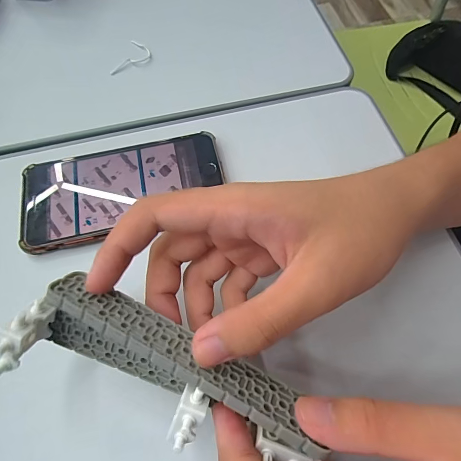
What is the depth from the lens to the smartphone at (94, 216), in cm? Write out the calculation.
Edge pixels: (20, 212), (223, 174)
Physical span across the line of sight: about 16.6 cm
Span in the image = sqrt((223 - 20)^2 + (212 - 174)^2) = 207 px
Focal length: about 330 px
Depth = focal length * physical span / span in the image = 330 * 16.6 / 207 = 26.5 cm
